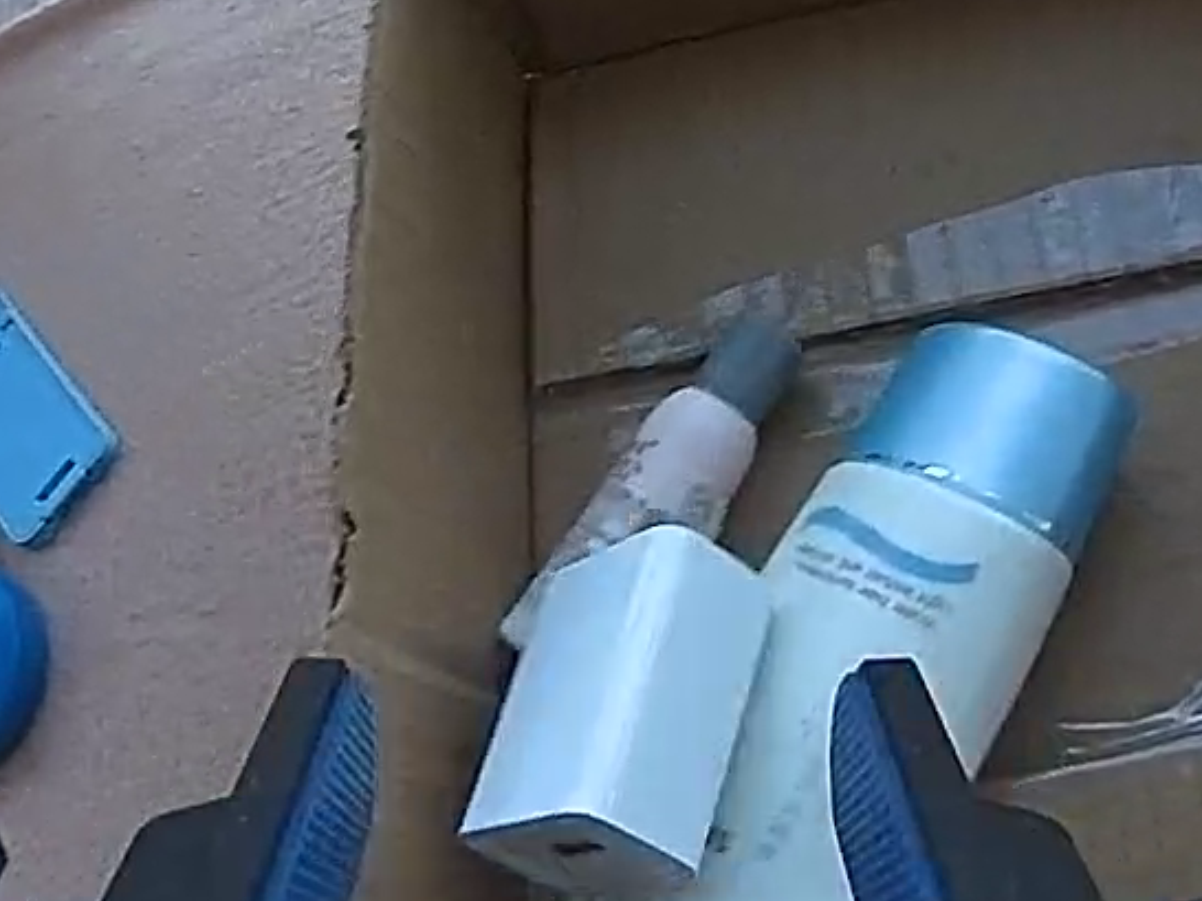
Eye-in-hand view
Teleop here, how wide is the white charger at (595, 791) so I can set the jaws?
A) 4.8cm
B) 3.3cm
B) 3.3cm
Which one is more distant from the lens: the box at (1024, 14) or the white bottle at (938, 543)?
A) the box
B) the white bottle
A) the box
Distance between the white bottle at (938, 543) and the box at (1024, 14) please
A) 19.7cm
B) 12.5cm
B) 12.5cm
